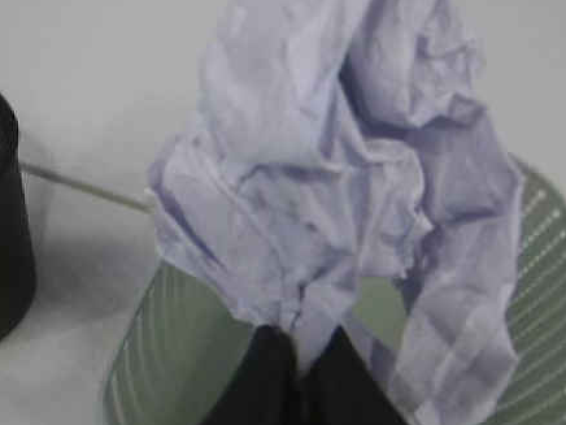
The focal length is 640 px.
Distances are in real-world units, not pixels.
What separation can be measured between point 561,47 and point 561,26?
35 millimetres

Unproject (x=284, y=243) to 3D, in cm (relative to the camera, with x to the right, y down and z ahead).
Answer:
(0.0, 0.5, 10.6)

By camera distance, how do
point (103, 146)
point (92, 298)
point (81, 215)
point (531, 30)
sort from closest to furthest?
1. point (92, 298)
2. point (81, 215)
3. point (103, 146)
4. point (531, 30)

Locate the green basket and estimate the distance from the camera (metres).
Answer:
(534, 339), 0.272 metres

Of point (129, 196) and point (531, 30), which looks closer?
point (129, 196)

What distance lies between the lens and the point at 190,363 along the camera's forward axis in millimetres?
281

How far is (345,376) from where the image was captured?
95 millimetres

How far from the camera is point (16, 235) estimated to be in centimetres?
25.9

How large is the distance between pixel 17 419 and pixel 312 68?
9.36 inches

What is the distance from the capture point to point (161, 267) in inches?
8.84

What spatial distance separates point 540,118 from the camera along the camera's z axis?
475 millimetres

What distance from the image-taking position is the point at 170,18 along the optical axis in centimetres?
46.4

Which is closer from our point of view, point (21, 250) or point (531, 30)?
point (21, 250)

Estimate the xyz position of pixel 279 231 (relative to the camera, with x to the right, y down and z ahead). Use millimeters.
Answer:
(-1, 3, 105)

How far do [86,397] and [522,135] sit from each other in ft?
1.120

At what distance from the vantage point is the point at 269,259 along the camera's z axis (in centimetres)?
10.8

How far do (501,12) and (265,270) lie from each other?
53.0cm

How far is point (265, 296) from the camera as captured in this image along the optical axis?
111 mm

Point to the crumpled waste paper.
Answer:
(340,172)
